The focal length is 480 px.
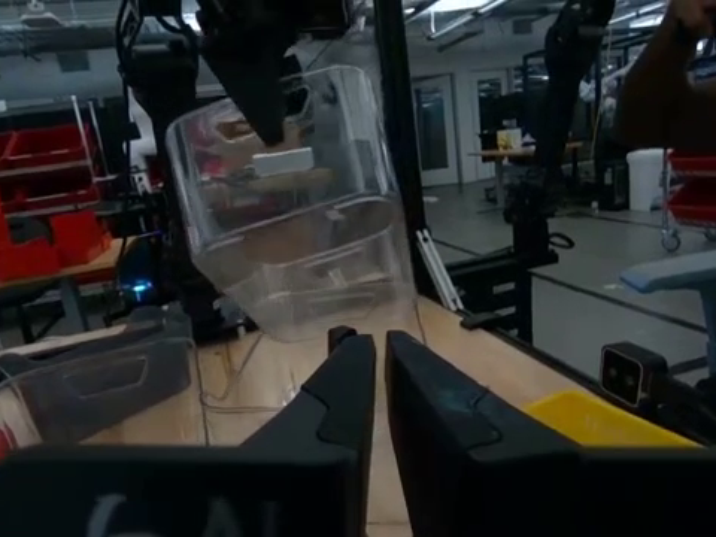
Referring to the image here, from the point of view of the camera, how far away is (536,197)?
812mm

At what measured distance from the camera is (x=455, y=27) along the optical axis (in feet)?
15.20

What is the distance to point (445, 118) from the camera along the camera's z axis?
15.405 ft

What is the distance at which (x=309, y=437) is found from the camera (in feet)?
0.20

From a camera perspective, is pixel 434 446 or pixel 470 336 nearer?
pixel 434 446

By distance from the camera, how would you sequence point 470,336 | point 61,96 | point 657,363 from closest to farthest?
1. point 657,363
2. point 470,336
3. point 61,96

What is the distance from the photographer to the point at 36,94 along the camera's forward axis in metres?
4.29

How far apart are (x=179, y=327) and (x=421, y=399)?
24.88 inches

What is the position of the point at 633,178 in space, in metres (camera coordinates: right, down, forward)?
(2.436, -0.799, 4.337)

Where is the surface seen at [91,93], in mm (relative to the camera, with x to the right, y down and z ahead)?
(-2480, -1632, 4399)

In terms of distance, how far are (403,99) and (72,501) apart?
758mm

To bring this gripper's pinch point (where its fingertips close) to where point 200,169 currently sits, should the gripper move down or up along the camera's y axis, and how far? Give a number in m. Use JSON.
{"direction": "up", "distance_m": 0.093}

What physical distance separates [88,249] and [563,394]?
2201 mm

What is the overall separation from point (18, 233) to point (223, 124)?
2336 millimetres

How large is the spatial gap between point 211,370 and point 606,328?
225.6cm

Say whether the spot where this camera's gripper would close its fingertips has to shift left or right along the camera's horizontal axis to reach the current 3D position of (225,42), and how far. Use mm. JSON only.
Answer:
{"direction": "left", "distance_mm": 95}

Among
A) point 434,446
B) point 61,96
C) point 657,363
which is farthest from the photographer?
point 61,96

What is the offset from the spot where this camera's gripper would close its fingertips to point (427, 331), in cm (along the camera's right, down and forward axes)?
(8.6, 6.5, 54.2)

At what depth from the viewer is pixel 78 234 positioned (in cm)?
207.0

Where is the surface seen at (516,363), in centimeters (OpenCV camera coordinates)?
(17.7, 10.6, 54.4)

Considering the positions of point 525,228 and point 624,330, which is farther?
point 624,330

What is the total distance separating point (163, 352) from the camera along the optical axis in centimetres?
56.4

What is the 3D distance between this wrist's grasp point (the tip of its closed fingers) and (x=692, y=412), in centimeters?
40.0

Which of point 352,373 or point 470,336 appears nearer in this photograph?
point 352,373

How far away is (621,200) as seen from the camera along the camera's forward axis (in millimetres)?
4449

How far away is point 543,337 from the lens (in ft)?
7.76

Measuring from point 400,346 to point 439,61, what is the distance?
5.03 m
